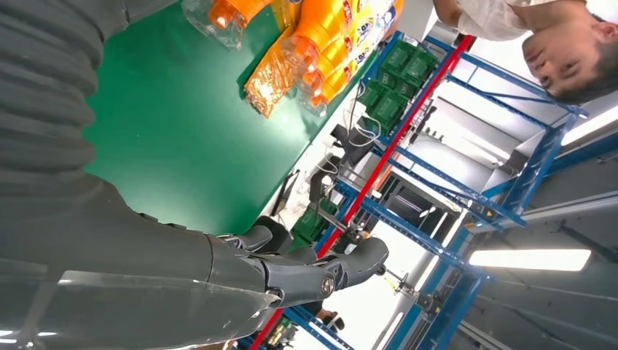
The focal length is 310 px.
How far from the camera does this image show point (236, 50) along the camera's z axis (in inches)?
15.85

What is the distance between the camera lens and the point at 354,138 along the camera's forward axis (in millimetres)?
941

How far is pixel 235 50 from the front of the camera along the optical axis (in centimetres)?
39.9

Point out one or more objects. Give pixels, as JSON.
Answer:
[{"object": "bottles", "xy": [328, 37]}]
